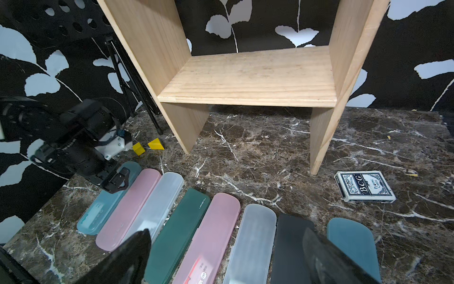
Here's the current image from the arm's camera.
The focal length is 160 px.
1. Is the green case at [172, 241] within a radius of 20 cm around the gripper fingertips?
No
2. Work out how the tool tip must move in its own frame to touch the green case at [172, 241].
Left by 12.0 cm / down by 25.4 cm / forward by 16.9 cm
